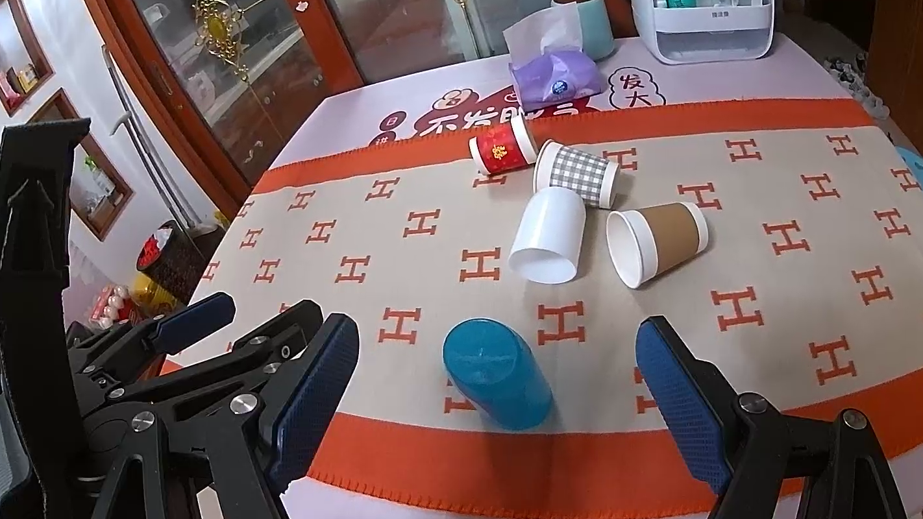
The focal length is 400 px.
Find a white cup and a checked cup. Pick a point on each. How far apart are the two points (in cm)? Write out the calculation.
White cup: pixel (548, 244), depth ≈ 37.3 cm
Checked cup: pixel (576, 172), depth ≈ 43.0 cm
Difference in the image plane ≈ 8.4 cm
Depth difference = 43.0 - 37.3 = 5.7 cm
Straight-line distance = √(difference in the image plane² + depth difference²) = √(8.4² + 5.7²) = 10.2 cm
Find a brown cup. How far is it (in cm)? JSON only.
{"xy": [657, 242], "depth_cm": 33.8}
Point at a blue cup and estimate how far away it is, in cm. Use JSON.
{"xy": [496, 383], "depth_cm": 24.8}
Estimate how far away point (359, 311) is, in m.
0.449
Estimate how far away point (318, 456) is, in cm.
32.7
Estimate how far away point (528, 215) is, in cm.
41.7
